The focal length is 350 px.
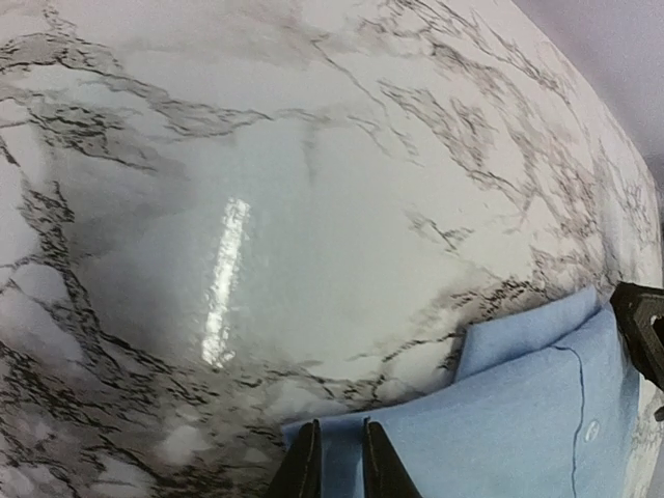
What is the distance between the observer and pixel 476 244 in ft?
0.48

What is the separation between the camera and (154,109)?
9.0cm

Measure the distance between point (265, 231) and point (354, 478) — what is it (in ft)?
0.27

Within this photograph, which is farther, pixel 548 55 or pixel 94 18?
pixel 548 55

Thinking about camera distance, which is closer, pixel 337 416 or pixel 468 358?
pixel 337 416

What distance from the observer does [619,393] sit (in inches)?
6.23

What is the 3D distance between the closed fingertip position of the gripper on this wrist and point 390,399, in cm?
3.2

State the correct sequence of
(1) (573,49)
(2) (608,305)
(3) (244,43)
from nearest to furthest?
(3) (244,43) → (2) (608,305) → (1) (573,49)

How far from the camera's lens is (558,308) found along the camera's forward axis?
0.15m

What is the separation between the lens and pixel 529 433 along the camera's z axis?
0.378 feet

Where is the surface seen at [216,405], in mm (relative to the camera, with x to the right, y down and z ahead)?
(-36, 44, 92)

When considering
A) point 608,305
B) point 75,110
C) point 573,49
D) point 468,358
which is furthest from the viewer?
point 573,49

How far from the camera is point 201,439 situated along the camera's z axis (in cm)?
8.9

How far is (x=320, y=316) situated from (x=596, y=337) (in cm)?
14.8

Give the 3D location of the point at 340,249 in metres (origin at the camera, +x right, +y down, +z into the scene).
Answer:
(0.001, -0.002, 0.115)

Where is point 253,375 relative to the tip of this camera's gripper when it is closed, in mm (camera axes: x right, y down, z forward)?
(-26, -18, 5)

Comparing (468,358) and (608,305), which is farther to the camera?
(608,305)

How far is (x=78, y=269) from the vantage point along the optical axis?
0.254ft

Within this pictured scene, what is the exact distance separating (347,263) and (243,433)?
6.4 cm

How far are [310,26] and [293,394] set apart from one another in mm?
135

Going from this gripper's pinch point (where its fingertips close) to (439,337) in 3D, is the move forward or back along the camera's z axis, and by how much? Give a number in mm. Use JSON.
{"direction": "forward", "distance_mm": 39}

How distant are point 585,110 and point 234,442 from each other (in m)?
0.35

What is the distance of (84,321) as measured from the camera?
0.253ft

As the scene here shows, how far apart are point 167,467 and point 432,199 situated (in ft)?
0.44

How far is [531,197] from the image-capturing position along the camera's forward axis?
0.569 ft

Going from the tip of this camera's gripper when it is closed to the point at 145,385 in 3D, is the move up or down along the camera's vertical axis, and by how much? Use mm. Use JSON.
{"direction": "up", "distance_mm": 17}

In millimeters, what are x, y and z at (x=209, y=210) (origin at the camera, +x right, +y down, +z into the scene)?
(-38, -13, 97)
